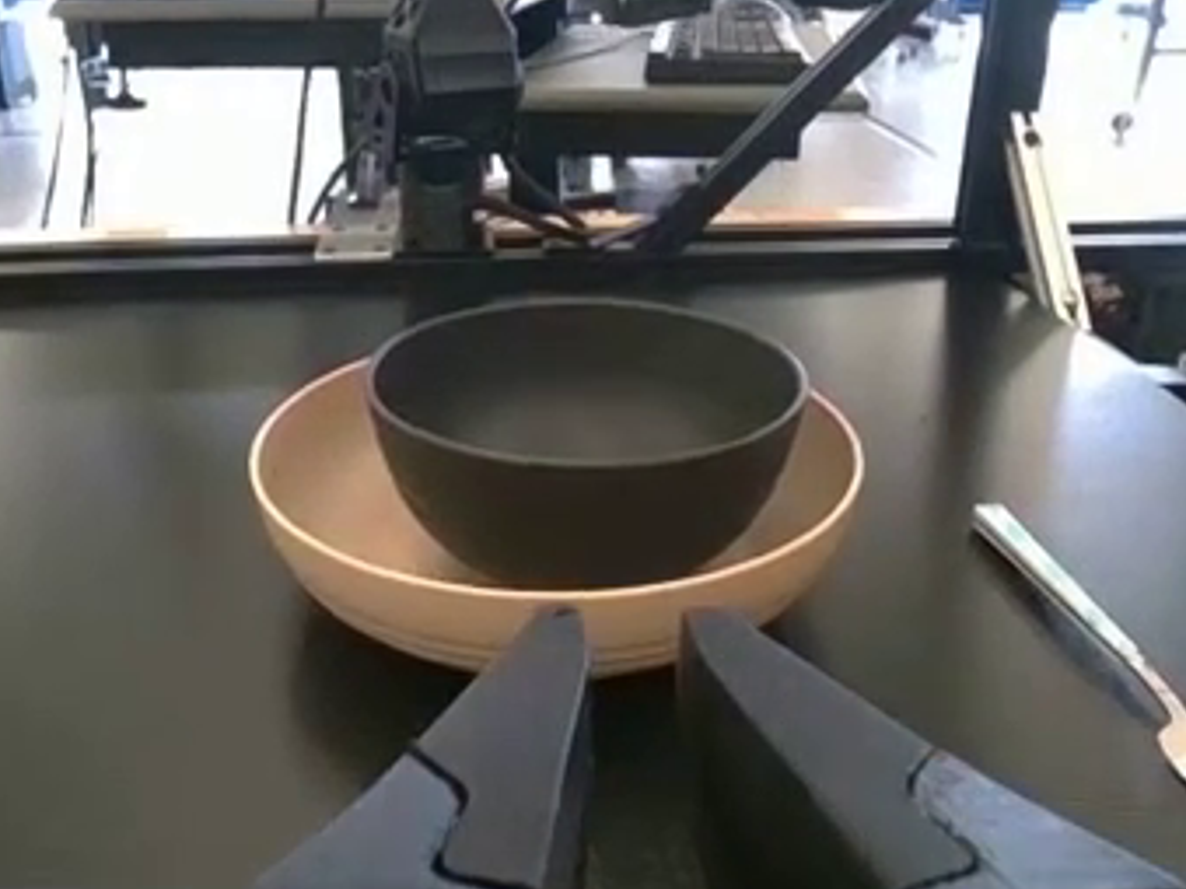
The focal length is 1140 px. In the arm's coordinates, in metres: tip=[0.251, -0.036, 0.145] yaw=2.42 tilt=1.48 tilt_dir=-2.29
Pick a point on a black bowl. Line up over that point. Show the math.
Black bowl: at (586, 432)
Spot straight below the gripper: below the image
Offset right in the image ≈ 0.006 m
Offset up in the image ≈ 0.328 m
Image right, in the arm's axes = (cos(yaw), sin(yaw)) = (cos(2.42), sin(2.42)) = (-0.751, 0.661)
Image up, in the arm's axes = (-sin(yaw), cos(yaw)) = (-0.661, -0.751)
Move = offset right × image right + offset up × image up = 0.006 × (-0.751, 0.661) + 0.328 × (-0.661, -0.751) = (-0.221, -0.242) m
Goal = tip + move = (0.251, -0.036) + (-0.221, -0.242) = (0.030, -0.278) m
Length of the move = √((-0.221)² + (-0.242)²) = 0.328 m
Lined up to begin with (within 0.02 m)? 0.328 ≥ 0.02, so no
